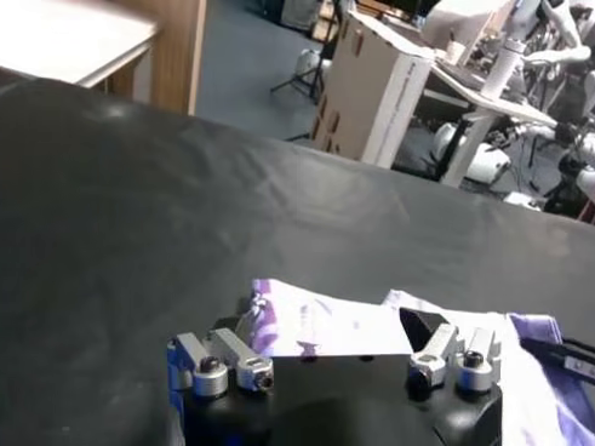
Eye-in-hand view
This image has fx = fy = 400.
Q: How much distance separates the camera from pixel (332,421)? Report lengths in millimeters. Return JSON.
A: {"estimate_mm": 136}
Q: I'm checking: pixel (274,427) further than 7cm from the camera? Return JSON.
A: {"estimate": true}
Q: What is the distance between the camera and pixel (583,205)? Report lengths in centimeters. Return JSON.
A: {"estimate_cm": 205.0}
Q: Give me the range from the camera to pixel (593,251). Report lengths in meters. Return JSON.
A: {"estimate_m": 0.600}
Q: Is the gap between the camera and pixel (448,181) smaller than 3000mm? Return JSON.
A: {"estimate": true}
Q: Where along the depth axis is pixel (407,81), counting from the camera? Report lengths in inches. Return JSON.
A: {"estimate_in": 45.7}
